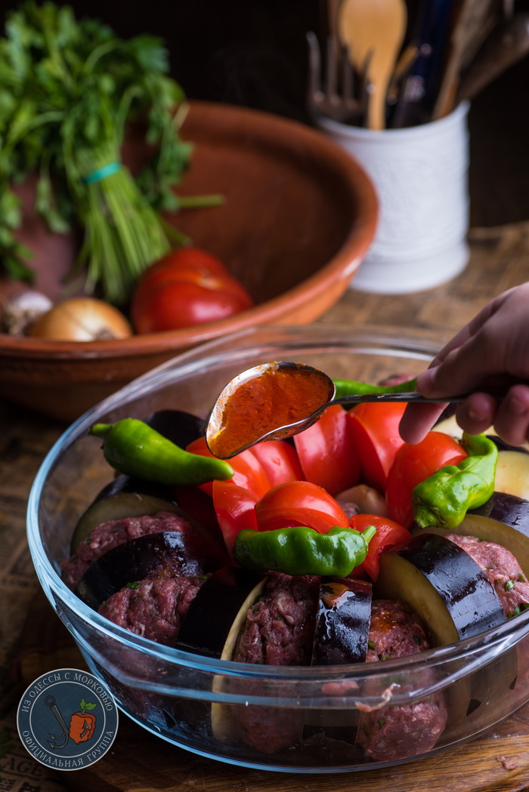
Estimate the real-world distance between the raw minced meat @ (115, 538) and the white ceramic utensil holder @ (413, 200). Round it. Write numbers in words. forty-seven centimetres
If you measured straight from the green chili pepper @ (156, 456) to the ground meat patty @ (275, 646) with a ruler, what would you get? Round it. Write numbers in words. thirteen centimetres
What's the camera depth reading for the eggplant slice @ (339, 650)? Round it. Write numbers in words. fifty-one centimetres
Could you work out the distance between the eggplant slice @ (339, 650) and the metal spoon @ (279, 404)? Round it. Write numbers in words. thirteen centimetres
